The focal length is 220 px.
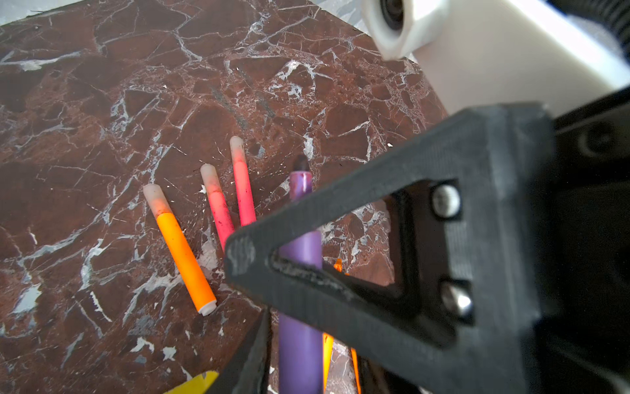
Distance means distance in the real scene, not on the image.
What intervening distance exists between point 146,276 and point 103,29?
0.375 metres

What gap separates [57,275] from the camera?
0.631 feet

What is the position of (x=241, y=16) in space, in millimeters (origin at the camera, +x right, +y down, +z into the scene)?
(-131, -302, 399)

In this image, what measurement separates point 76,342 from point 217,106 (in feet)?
0.854

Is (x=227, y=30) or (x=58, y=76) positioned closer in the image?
(x=58, y=76)

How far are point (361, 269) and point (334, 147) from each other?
14.9 cm

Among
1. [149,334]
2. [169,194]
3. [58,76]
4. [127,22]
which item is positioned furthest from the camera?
[127,22]

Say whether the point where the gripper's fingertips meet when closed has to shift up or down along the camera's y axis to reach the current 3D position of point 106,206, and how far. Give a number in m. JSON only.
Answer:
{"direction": "up", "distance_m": 0.041}

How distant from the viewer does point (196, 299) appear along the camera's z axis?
18.7cm

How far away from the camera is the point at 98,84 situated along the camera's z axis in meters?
0.290

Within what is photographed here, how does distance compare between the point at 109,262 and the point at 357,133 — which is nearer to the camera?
the point at 109,262

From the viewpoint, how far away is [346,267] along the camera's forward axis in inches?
8.93

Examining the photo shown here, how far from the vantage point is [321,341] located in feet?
0.222

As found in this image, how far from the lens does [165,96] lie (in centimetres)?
29.5

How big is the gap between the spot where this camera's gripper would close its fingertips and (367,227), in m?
0.169

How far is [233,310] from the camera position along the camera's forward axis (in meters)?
0.198

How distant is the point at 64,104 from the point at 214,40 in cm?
21.5

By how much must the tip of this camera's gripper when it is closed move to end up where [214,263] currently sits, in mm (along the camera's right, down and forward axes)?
(-95, 10, 119)

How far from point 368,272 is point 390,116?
223 mm

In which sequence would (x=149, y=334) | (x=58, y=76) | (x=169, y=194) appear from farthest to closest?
(x=58, y=76), (x=169, y=194), (x=149, y=334)

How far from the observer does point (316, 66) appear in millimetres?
365

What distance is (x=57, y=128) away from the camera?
0.255m

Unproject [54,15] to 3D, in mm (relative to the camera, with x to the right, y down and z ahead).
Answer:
(-394, -256, 336)

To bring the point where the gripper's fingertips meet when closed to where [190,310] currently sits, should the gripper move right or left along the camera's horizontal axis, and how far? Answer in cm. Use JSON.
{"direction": "left", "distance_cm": 10.7}

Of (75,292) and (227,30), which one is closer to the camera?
(75,292)

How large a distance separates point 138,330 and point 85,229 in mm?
108

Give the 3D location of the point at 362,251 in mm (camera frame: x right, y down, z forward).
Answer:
(52, 55, 237)
